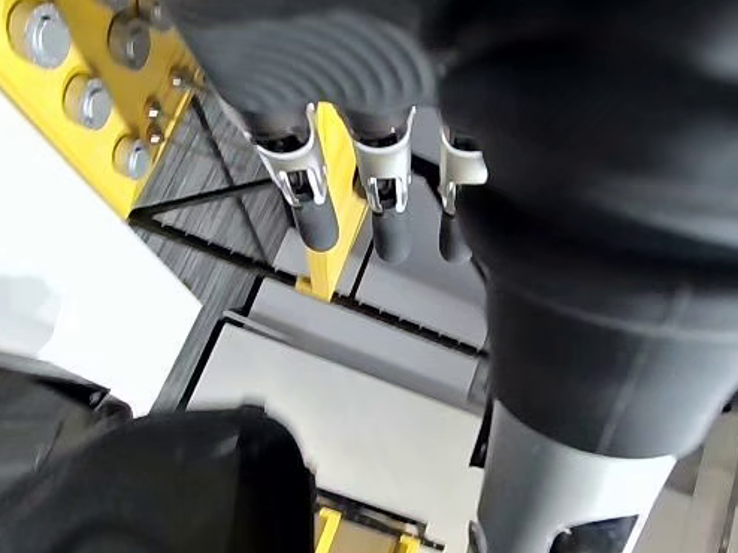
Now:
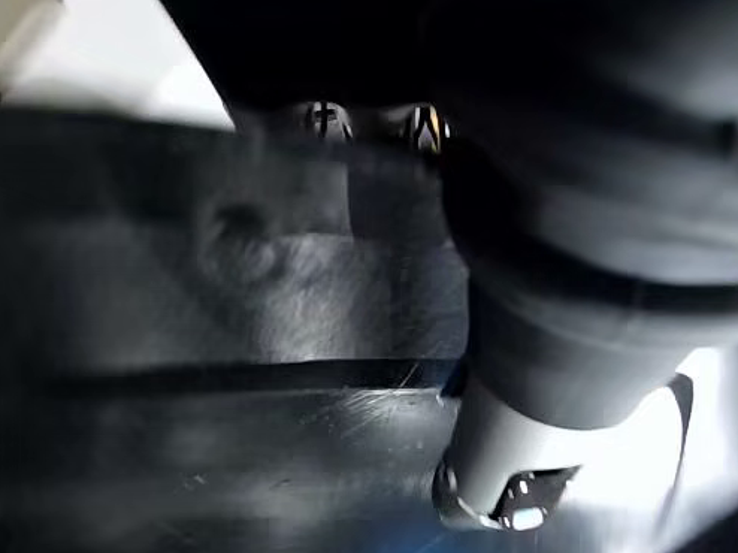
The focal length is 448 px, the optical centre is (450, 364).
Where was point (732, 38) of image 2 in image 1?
moved
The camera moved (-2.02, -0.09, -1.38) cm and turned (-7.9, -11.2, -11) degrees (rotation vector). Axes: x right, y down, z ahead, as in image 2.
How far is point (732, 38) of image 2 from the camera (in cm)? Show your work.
Match in image 1: it moved, so can't triangulate
Depth ~ 4.4 cm
